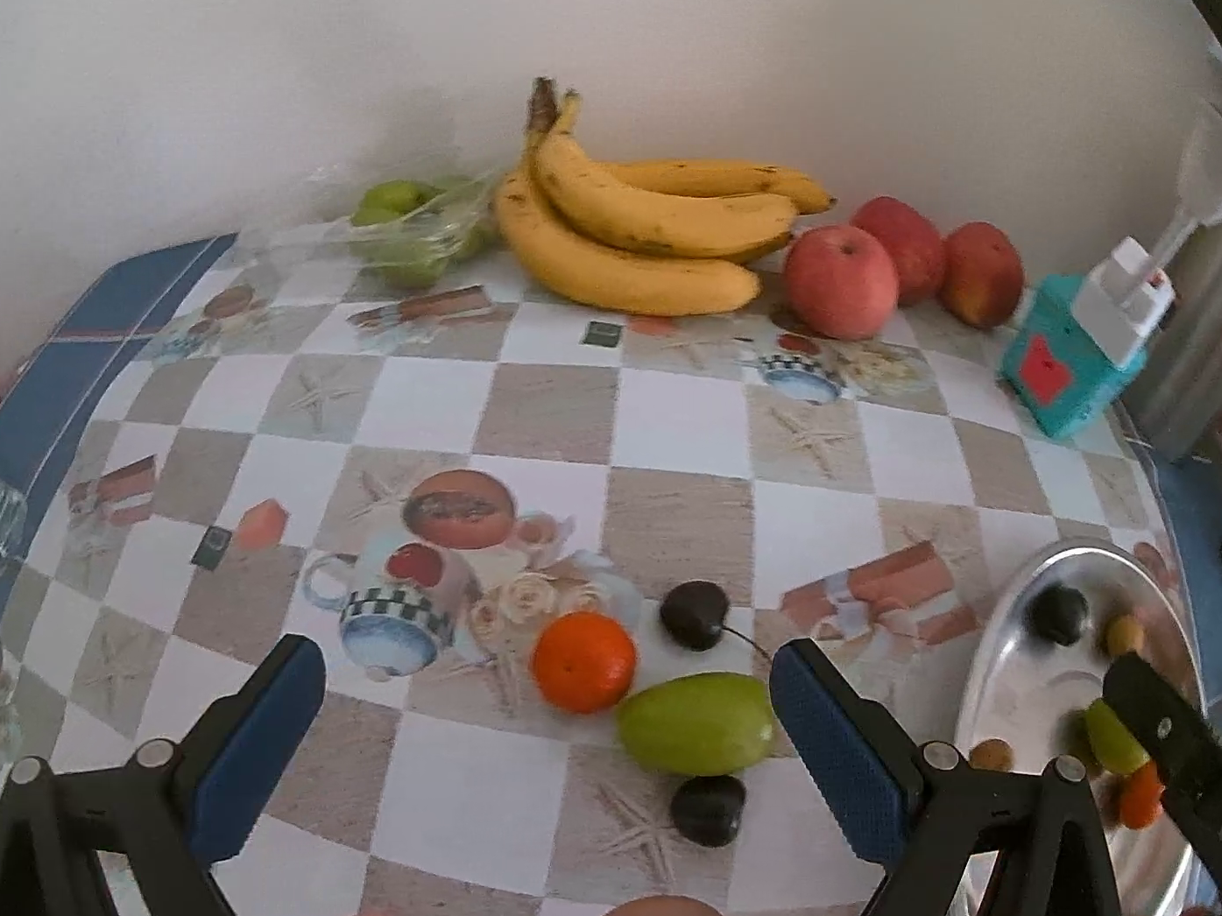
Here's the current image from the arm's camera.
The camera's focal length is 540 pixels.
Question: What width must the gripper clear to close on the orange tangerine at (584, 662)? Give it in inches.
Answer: Looks like 1.4 in.

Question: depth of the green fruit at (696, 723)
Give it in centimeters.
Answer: 15.5 cm from the camera.

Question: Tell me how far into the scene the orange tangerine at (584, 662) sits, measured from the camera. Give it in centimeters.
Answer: Around 17.2 cm.

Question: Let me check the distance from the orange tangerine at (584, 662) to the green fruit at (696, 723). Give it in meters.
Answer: Roughly 0.043 m.

